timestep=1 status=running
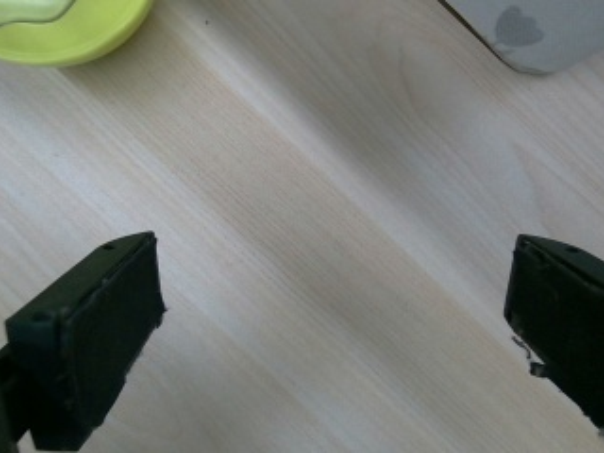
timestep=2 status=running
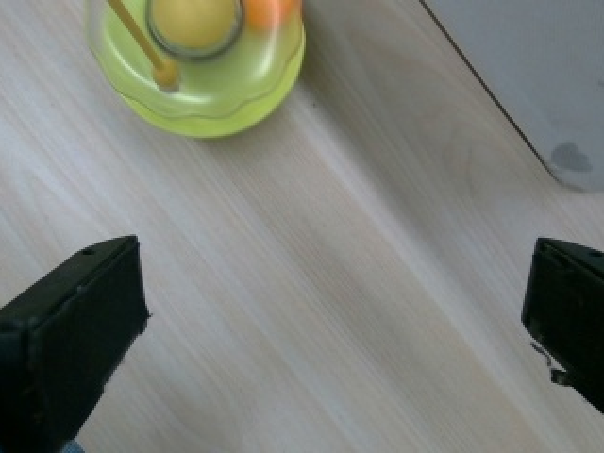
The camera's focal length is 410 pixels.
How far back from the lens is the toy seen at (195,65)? The camera is separated from the toy seen at (195,65) by 0.158 meters.
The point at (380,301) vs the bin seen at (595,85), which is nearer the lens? From the camera's viewpoint, the closer of the point at (380,301) and the bin seen at (595,85) is the bin seen at (595,85).
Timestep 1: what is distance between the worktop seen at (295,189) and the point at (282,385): Measured point to point, the worktop seen at (295,189) and the point at (282,385) are 0.086 meters apart.
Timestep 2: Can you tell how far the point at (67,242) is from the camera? The distance from the camera to the point at (67,242) is 0.204 meters.
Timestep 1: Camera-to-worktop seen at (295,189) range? The depth of the worktop seen at (295,189) is 0.180 meters.
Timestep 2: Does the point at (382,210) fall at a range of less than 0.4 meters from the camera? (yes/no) yes
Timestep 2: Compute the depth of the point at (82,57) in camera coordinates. Relative to the camera, the point at (82,57) sits at a depth of 0.206 meters.
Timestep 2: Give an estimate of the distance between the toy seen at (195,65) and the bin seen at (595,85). The real-world distance between the toy seen at (195,65) and the bin seen at (595,85) is approximately 0.155 meters.
